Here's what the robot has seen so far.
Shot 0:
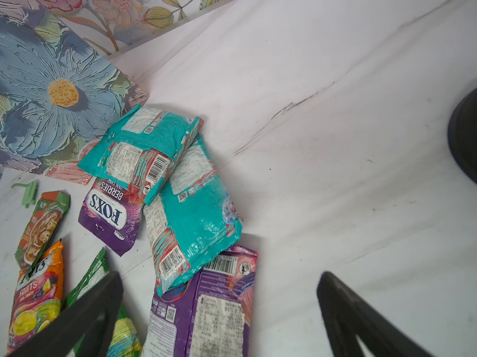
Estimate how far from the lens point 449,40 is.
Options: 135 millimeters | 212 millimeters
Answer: 212 millimeters
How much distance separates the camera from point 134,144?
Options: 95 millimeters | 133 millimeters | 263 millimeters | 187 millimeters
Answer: 263 millimeters
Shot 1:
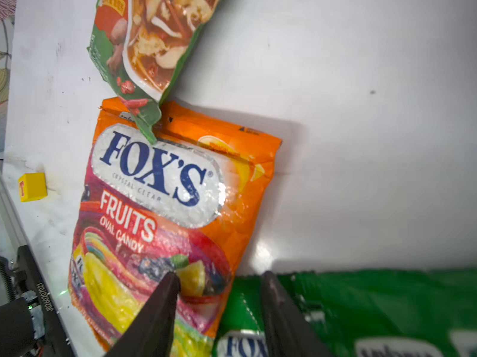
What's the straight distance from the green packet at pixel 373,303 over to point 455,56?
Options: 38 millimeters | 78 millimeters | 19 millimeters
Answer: 78 millimeters
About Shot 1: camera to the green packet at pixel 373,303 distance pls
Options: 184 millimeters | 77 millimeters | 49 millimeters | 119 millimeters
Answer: 77 millimeters
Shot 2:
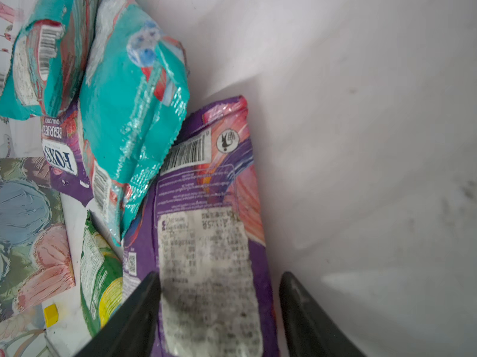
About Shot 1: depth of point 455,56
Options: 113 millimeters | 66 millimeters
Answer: 66 millimeters
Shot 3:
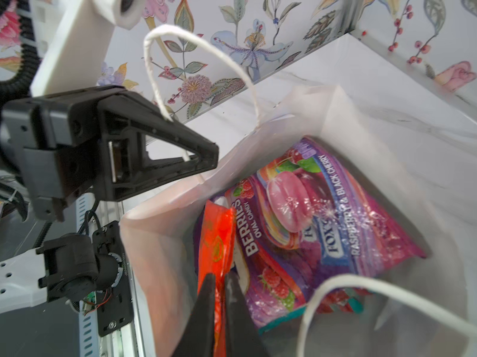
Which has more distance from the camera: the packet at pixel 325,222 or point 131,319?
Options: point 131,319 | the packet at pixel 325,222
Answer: point 131,319
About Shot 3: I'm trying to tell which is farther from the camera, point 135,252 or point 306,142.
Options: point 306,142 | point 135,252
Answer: point 306,142
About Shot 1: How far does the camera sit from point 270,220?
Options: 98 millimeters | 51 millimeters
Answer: 98 millimeters
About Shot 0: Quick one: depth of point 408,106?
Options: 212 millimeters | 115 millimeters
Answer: 212 millimeters
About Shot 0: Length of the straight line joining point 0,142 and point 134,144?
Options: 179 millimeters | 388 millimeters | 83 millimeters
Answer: 179 millimeters
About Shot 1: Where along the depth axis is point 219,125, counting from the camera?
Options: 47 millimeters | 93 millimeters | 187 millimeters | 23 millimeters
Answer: 93 millimeters
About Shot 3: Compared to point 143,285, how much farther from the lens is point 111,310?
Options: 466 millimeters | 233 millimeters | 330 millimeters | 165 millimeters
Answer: 233 millimeters
